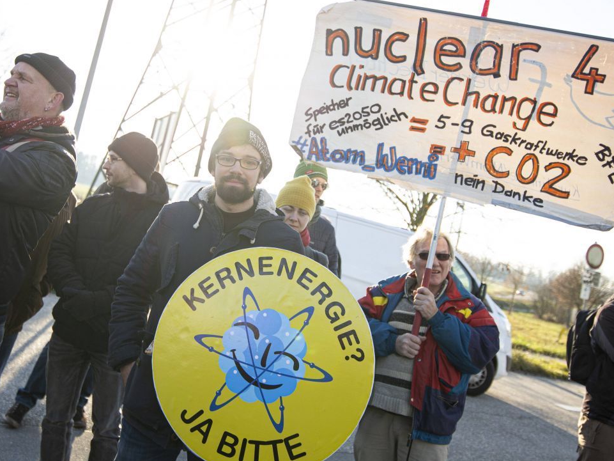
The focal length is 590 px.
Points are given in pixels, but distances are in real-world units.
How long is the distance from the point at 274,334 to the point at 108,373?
1593 millimetres

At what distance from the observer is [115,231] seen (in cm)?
330

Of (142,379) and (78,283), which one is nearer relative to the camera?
(142,379)

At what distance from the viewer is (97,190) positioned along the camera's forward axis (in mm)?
3976

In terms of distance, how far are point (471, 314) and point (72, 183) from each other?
1997 millimetres

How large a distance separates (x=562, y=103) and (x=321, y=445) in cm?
202

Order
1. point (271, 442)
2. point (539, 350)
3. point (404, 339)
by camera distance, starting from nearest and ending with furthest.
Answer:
point (271, 442), point (404, 339), point (539, 350)

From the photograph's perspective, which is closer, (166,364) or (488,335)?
(166,364)

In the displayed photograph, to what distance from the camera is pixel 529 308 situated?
56.5 metres

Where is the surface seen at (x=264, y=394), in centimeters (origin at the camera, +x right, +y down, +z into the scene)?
(-15, 56, 203)

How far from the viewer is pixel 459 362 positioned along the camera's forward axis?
111 inches

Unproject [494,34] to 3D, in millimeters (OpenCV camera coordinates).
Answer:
(944, -987, 2942)

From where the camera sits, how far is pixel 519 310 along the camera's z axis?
5568cm

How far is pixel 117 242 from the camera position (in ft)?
10.7

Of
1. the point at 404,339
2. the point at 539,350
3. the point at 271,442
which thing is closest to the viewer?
the point at 271,442

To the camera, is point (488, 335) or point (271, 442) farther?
point (488, 335)

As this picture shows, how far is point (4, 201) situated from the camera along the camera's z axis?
2.27 meters

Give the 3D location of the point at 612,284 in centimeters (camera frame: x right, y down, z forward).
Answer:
(2236, 396, 4351)

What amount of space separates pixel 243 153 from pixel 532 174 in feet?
4.78

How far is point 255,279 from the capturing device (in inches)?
83.7

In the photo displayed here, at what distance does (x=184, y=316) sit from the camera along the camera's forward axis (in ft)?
6.87

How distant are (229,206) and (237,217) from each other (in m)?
0.06

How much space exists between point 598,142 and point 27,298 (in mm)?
3142
